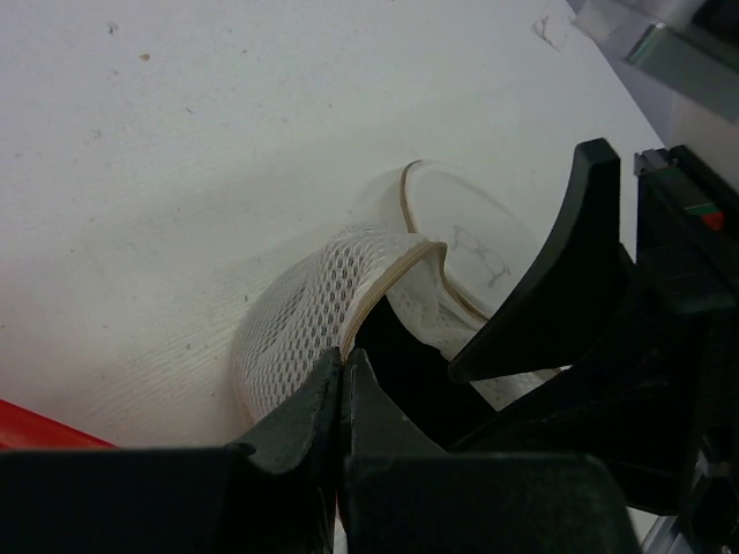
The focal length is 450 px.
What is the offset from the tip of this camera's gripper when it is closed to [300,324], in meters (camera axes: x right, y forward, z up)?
(-0.022, 0.028, 0.007)

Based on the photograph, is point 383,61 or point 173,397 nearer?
point 173,397

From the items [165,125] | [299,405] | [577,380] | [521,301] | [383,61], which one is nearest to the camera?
[299,405]

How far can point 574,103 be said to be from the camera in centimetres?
51.0

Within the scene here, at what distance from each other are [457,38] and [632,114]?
0.26m

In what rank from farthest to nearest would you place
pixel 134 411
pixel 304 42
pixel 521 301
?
pixel 304 42 → pixel 134 411 → pixel 521 301

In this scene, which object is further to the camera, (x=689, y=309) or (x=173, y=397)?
(x=173, y=397)

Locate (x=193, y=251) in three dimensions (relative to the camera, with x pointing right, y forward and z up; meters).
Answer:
(-0.113, 0.277, 0.018)

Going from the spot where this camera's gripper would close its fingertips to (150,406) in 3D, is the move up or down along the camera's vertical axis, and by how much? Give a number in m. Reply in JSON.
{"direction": "down", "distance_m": 0.044}

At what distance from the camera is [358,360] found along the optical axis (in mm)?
129

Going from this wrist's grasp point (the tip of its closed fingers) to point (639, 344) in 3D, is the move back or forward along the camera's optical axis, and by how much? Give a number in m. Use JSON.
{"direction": "back", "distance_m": 0.025}

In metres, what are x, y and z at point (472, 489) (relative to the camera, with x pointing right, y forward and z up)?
(0.007, 0.032, -0.015)

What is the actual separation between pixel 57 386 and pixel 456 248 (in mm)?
266

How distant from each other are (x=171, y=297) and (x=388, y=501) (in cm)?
26.2

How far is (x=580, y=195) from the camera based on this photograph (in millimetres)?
150

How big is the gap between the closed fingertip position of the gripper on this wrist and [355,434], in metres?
0.07

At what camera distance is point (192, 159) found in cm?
29.5

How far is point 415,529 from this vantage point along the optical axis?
0.03m

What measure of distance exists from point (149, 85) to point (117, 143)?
51 mm

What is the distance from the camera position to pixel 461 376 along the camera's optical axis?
0.20m

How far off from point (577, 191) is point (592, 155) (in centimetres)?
1.3

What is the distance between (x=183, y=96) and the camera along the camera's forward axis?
12.09 inches

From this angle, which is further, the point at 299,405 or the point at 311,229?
the point at 311,229

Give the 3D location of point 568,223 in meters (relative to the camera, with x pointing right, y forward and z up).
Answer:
(0.068, 0.159, 0.020)

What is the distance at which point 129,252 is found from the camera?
0.26 m

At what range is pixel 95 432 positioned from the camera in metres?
0.23

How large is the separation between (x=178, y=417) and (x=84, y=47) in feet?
0.80
